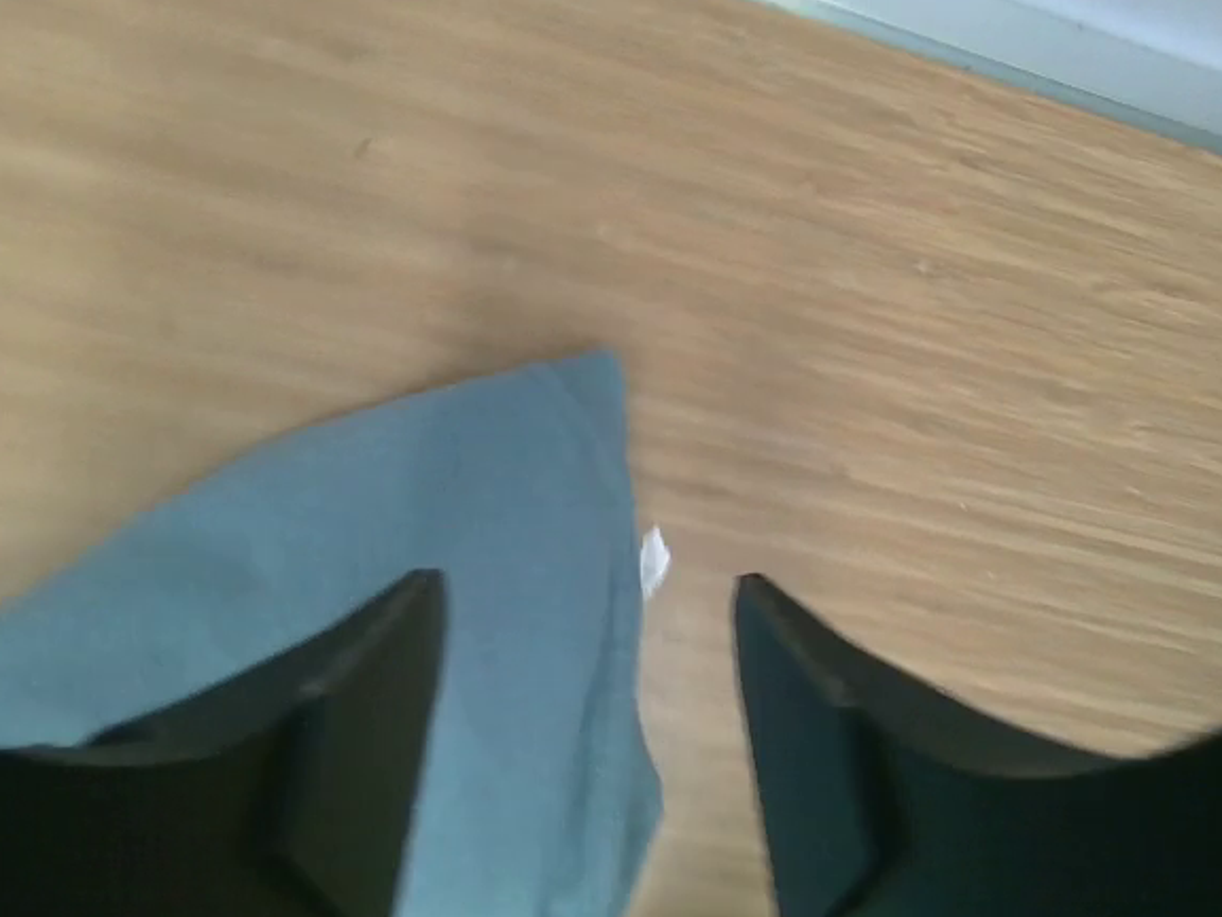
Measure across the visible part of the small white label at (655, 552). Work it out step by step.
Physical size ≈ 2.2 cm
Endpoints: (655, 525), (655, 591)
Apparent size = 591 − 525 = 66 px
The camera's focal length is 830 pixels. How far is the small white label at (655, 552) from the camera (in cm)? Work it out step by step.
Depth = focal length × physical size ÷ apparent size = 830 × 2.2 ÷ 66 = 27.7 cm
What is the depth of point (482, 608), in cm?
27.0
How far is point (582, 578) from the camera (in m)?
0.275
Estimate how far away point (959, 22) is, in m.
0.282
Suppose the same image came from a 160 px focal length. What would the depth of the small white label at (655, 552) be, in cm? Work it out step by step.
Depth = focal length × physical size ÷ apparent size = 160 × 2.2 ÷ 66 = 5.3 cm
